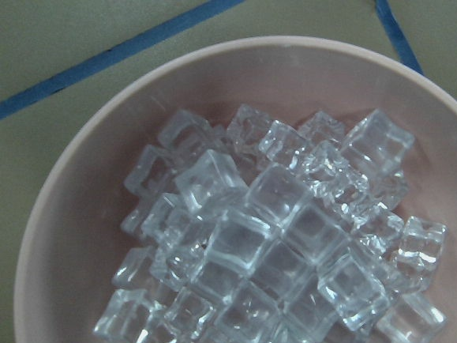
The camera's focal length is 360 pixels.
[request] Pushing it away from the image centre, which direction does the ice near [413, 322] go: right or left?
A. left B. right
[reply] B
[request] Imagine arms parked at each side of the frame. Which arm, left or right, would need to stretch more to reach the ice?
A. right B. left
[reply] B
